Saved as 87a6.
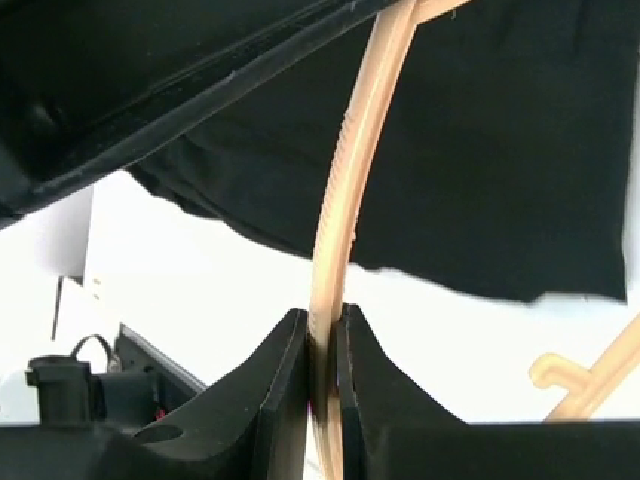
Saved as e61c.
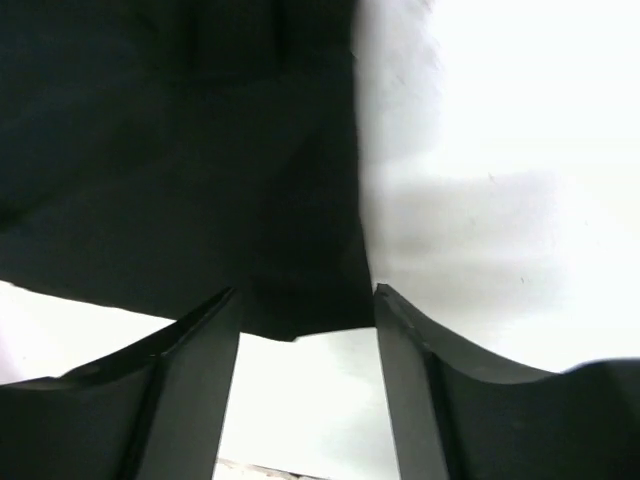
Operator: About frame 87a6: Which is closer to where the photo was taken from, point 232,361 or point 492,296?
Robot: Point 492,296.
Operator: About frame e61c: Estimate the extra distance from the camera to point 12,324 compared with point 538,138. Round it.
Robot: 0.28 m.
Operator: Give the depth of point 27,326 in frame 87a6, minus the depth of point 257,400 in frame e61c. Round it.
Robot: 0.55 m.
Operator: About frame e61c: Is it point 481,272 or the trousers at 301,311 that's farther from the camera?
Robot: The trousers at 301,311.
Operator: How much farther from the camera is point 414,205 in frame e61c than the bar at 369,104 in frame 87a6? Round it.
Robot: 0.07 m.
